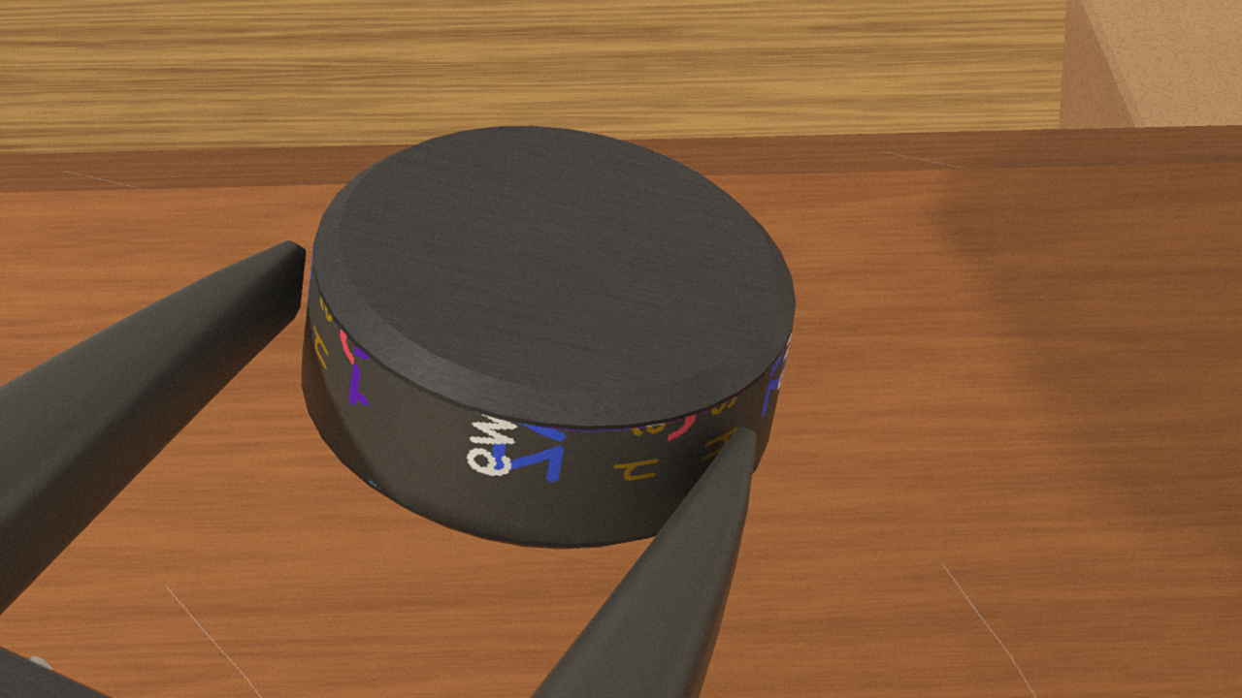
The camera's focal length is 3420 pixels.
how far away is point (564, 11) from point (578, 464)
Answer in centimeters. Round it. approx. 311 cm
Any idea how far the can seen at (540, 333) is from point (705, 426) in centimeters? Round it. approx. 3 cm
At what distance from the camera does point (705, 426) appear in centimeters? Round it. approx. 58 cm
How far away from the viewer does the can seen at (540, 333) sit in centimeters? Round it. approx. 58 cm
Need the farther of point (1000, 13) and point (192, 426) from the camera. point (1000, 13)
